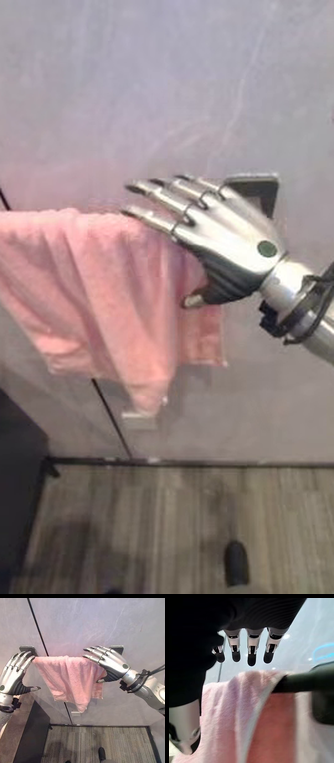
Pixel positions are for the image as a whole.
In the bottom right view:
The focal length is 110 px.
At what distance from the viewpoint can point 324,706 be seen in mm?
123

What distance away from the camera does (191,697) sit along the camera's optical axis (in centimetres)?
6.2

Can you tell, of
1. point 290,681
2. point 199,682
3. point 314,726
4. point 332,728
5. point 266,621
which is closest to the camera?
point 199,682

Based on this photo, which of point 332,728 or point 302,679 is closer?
point 302,679

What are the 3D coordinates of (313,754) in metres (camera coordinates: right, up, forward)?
(0.076, -0.092, 0.134)

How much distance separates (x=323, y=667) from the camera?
96 millimetres

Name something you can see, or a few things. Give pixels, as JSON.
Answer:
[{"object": "dark rail", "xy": [300, 681]}]

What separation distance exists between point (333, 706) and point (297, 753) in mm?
72

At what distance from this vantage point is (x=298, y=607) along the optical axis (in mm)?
80

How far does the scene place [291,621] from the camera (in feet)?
0.298

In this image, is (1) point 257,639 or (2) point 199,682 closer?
(2) point 199,682

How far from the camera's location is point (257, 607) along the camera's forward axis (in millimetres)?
73

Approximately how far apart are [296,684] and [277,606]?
0.066 metres

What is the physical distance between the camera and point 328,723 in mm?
123

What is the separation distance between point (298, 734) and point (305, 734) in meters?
0.010

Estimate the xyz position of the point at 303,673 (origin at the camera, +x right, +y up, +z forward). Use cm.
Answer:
(4.9, 0.6, 10.6)

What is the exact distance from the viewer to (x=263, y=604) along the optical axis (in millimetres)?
73

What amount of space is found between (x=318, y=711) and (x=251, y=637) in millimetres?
117
